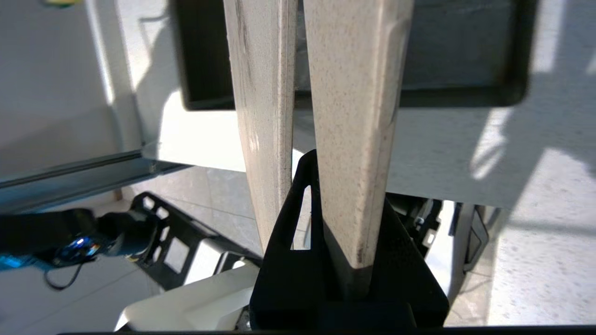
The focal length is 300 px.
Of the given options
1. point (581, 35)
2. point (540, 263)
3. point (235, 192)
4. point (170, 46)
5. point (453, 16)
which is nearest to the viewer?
point (581, 35)

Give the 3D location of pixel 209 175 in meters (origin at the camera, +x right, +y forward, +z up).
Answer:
(-0.569, 1.939, -0.046)

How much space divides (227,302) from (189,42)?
0.440 meters

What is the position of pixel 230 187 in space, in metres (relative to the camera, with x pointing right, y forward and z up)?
(-0.414, 1.850, -0.121)

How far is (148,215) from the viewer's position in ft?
2.033

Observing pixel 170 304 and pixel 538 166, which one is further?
pixel 170 304

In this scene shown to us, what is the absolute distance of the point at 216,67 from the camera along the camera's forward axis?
23.27 inches

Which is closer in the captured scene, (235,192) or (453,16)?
(453,16)

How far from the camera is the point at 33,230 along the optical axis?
0.444 m

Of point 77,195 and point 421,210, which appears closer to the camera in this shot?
point 77,195

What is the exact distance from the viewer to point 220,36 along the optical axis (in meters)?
0.588

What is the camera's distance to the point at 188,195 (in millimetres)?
2100

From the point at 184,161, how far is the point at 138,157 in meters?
0.173

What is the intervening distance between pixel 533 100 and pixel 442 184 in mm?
112

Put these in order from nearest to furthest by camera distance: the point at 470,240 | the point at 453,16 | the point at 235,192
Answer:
1. the point at 453,16
2. the point at 470,240
3. the point at 235,192

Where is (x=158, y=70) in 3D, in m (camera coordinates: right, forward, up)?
(-0.260, 0.561, 0.182)

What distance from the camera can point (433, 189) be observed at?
0.329m

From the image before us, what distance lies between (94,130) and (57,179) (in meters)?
0.115

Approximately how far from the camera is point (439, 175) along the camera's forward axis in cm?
32.2

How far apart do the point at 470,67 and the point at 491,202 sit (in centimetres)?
25.8

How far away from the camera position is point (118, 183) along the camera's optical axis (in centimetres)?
66.7

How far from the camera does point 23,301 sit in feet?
6.475

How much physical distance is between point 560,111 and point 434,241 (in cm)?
79.4
